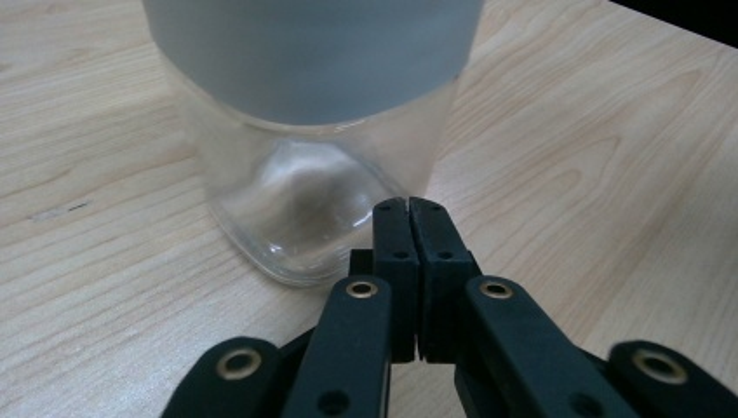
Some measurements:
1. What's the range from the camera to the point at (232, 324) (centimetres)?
Depth: 16.1 centimetres.
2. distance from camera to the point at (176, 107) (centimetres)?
The point at (176, 107) sits about 26.8 centimetres away.
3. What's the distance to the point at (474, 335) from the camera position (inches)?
2.7 inches, roughly.
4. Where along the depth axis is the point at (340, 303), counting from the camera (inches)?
Roughly 2.7 inches from the viewpoint.
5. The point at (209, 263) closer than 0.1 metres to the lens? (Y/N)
N.
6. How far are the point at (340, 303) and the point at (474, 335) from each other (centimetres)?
I get 2.5 centimetres.
